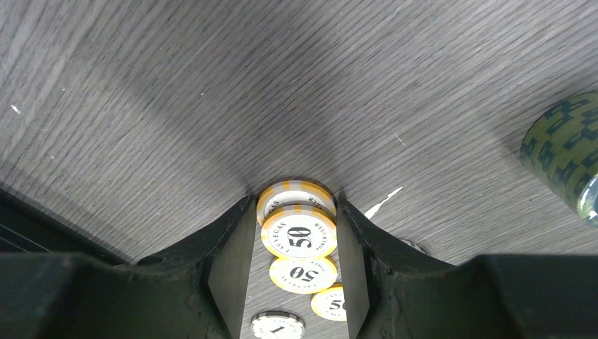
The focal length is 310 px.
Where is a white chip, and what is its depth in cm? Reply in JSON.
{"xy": [275, 325], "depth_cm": 21.5}
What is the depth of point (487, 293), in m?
0.035
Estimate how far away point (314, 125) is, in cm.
12.5
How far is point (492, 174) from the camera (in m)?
0.135
